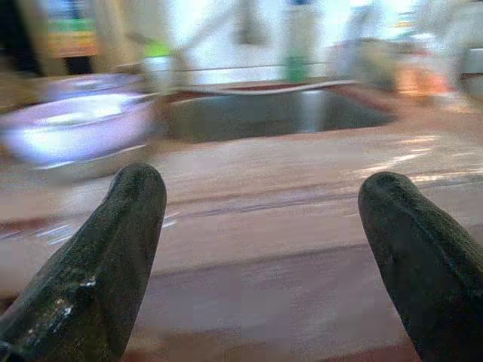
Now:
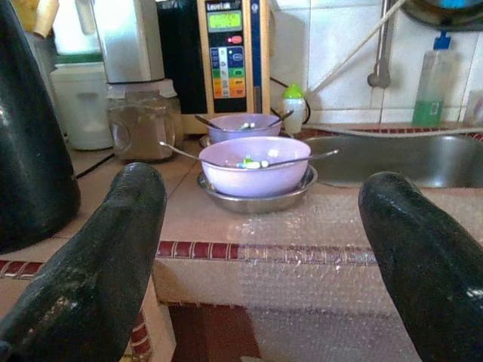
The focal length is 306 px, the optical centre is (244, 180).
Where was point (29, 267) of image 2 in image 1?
out of view
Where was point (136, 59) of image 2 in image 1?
out of view
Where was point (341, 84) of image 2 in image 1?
[210, 42]
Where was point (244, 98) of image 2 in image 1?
[94, 56]
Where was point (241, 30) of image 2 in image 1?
out of view
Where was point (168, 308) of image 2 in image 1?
out of view
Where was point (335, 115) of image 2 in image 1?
[208, 75]
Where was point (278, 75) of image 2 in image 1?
[142, 33]
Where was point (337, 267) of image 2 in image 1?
hidden
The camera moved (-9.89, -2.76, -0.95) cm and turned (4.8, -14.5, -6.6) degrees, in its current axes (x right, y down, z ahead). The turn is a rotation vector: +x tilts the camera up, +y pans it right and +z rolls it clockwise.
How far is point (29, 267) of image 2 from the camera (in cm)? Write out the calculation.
Match in image 1: out of view, so can't triangulate
Estimated depth: about 31.8 cm
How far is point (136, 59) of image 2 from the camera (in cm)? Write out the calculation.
Match in image 1: out of view, so can't triangulate
Estimated depth: about 49.4 cm
